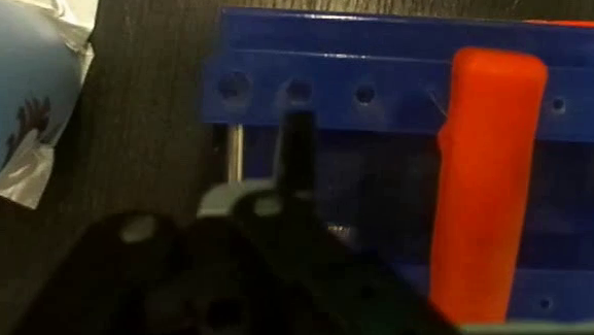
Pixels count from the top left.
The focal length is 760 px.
Q: Is the spot at [108, 249] in front of the spot at [189, 167], as seen from the camera? True or false?
A: True
Q: How far back from the lens is the spot at [369, 334]? Tell me briefly.
A: About 3.4 in.
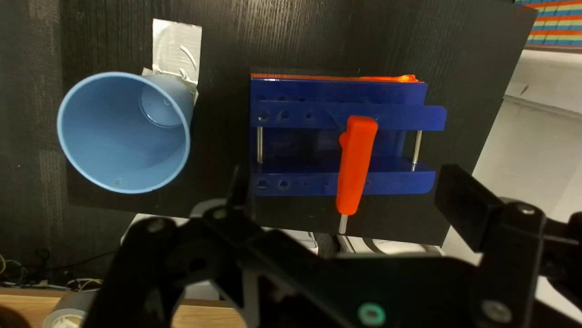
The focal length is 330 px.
Q: Is the spot at [500, 228] in front of the spot at [298, 27], as seen from the camera? True or false?
A: True
Q: How far back from the lens is the spot at [345, 259]? Tell me briefly.
A: About 3.6 in.
